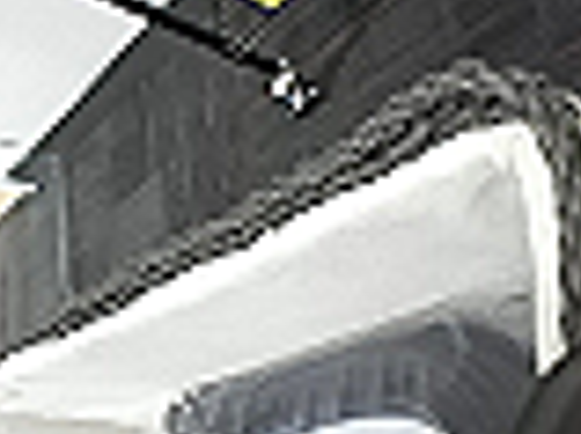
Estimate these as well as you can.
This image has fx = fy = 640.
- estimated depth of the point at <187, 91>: 1.606 metres
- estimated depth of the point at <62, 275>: 1.946 metres
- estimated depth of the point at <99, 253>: 1.805 metres
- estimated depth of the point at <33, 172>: 2.080 metres
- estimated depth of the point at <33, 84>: 1.747 metres
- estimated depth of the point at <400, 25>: 1.116 metres
